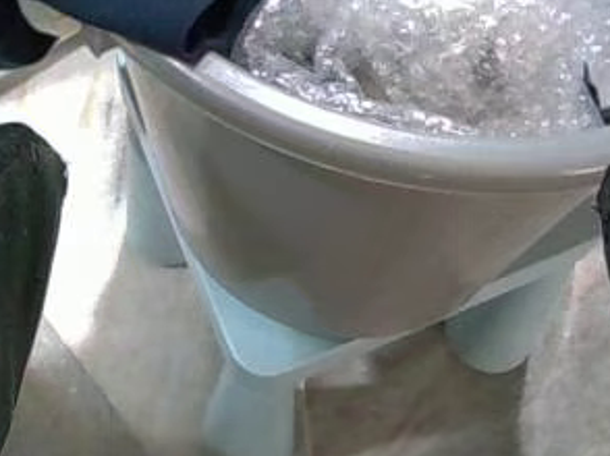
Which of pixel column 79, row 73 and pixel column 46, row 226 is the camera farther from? pixel column 79, row 73
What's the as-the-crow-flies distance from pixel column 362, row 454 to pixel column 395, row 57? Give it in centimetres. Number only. 57.9
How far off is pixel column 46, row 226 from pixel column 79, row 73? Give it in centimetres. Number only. 85.1
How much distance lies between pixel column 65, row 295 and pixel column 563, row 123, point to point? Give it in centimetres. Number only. 62.3
